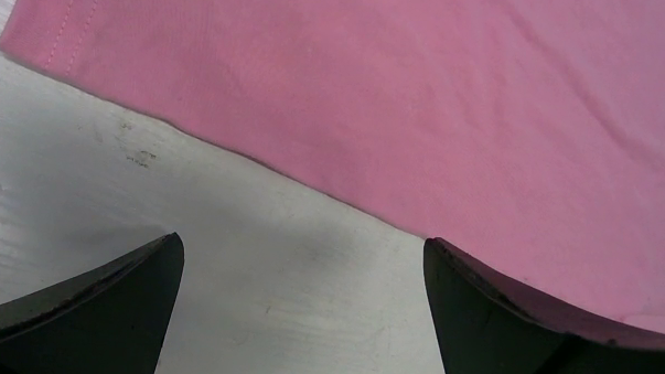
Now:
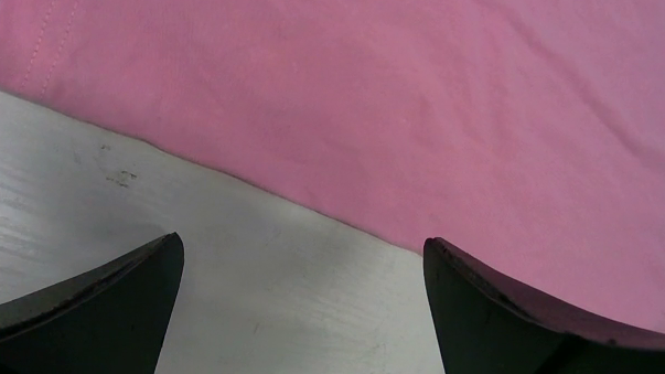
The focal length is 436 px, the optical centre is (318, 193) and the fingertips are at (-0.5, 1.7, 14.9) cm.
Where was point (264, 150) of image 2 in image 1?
[279, 133]
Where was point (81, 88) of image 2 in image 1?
[105, 67]
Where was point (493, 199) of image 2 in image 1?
[492, 185]
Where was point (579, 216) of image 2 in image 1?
[571, 205]
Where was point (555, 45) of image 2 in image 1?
[550, 39]
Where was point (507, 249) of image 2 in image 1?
[505, 235]
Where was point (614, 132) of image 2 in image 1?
[604, 125]
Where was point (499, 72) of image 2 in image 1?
[498, 63]
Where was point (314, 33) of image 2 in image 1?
[328, 20]
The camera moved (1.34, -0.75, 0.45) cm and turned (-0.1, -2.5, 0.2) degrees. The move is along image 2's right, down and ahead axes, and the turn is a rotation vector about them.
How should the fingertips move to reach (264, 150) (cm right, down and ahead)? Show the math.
In image 1: (279, 133)
Lens distortion: small
Without the rotation = (279, 133) rotated by (0.1, 2.5, -0.2) degrees = (298, 133)
Parallax in x = 298 - 264 = 34 px
Pixels from centre = 298 - 318 = -20 px
Depth = (focal length * move right - pixels from centre * move ahead) / parallax = (436 * 1.34 - (-20) * 0.45) / 34 = (584.24 - (-9)) / 34 = 593.24 / 34 = 17.4 cm
Right of the camera = (x - centre x) * depth / focal length = (264 - 318) * 17.4 / 436 = -2.2 cm
Down from the camera = (y - centre y) * depth / focal length = (150 - 193) * 17.4 / 436 = -1.7 cm
Offset = (right, down, depth) - fingertips = (-2.2, -1.7, 17.4) - (-0.5, 1.7, 14.9) = (-1.7, -3.4, 2.5) cm
Between the fingers? no
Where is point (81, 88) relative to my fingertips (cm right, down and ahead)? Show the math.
In image 1: (105, 67)
Lens distortion: small
Without the rotation = (105, 67) rotated by (0.1, 2.5, -0.2) degrees = (128, 69)
Parallax in x = 128 - 81 = 47 px
Pixels from centre = 128 - 318 = -190 px
Depth = (focal length * move right - pixels from centre * move ahead) / parallax = (436 * 1.34 - (-190) * 0.45) / 47 = (584.24 - (-85.5)) / 47 = 669.74 / 47 = 14.2 cm
Right of the camera = (x - centre x) * depth / focal length = (81 - 318) * 14.2 / 436 = -7.7 cm
Down from the camera = (y - centre y) * depth / focal length = (88 - 193) * 14.2 / 436 = -3.4 cm
Offset = (right, down, depth) - fingertips = (-7.7, -3.4, 14.2) - (-0.5, 1.7, 14.9) = (-7.2, -5.1, -0.7) cm
Between the fingers? no
